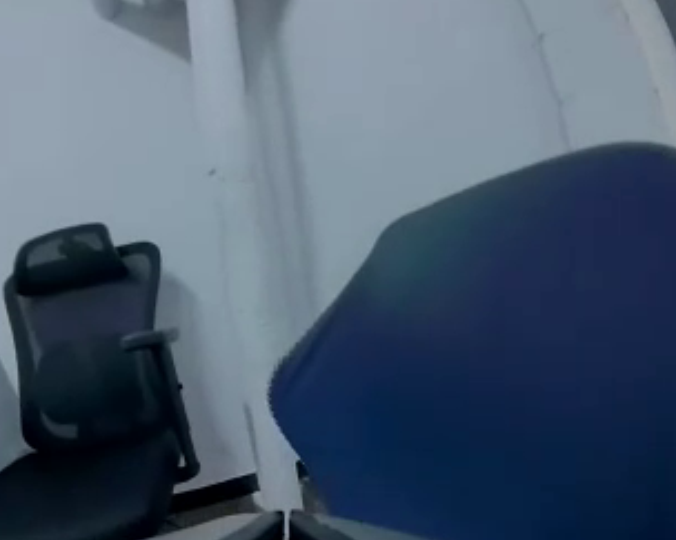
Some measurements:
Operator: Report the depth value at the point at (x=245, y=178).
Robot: about 67.0 centimetres
